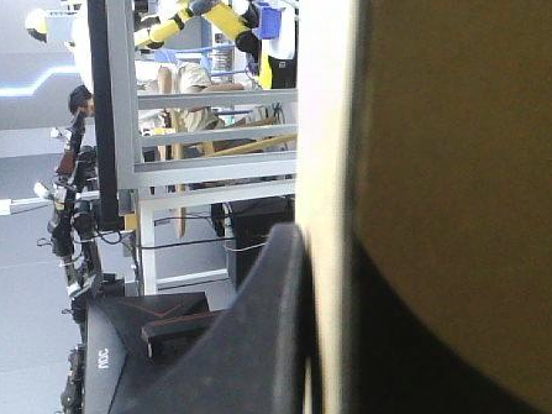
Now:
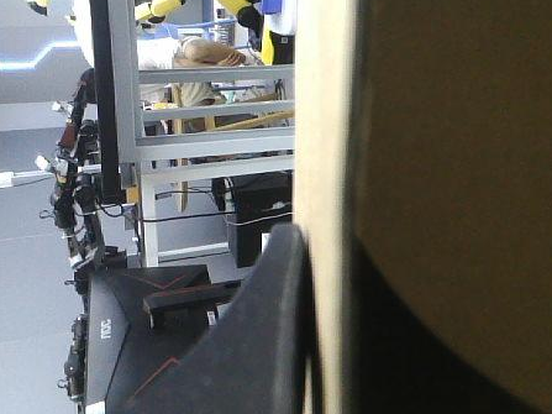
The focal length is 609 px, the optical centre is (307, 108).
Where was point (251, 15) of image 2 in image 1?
[249, 40]
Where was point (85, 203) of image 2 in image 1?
[83, 230]
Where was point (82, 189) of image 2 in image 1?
[80, 216]
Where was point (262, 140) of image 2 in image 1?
[261, 164]
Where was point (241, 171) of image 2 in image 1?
[240, 196]
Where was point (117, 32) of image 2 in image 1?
[117, 58]
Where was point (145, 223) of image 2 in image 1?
[143, 250]
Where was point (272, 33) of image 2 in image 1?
[270, 58]
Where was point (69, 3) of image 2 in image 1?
[68, 29]
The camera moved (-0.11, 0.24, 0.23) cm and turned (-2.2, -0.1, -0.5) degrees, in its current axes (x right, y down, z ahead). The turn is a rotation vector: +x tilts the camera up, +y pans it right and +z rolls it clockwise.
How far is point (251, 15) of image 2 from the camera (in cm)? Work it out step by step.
Same point in image 1: (249, 40)
Lens distortion: small
With the camera's turn undone = (249, 40) rotated by (2.2, 0.1, 0.5) degrees = (250, 16)
Shift in x = 250 - 251 = -1 px, too small to triangulate
Depth by eye ~ 330.1 cm
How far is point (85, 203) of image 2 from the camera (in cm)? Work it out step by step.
Same point in image 1: (83, 230)
Lens distortion: small
With the camera's turn undone = (83, 230) rotated by (2.2, 0.1, 0.5) degrees = (85, 204)
Shift in y = 204 - 203 = 1 px, too small to triangulate
Depth by eye ~ 184.5 cm
